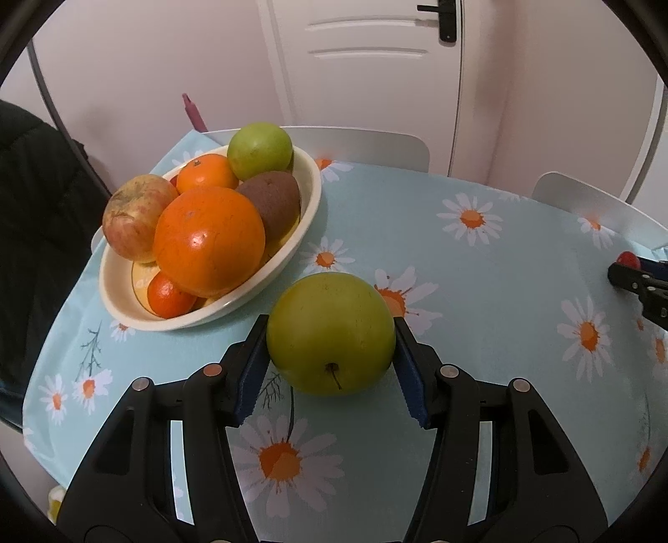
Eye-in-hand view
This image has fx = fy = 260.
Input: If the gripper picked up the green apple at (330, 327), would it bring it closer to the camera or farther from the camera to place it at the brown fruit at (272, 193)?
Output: farther
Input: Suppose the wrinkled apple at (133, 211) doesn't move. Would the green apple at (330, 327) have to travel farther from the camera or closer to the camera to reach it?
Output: farther
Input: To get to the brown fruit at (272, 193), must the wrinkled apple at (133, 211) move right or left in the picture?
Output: right
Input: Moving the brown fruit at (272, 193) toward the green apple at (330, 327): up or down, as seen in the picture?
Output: down
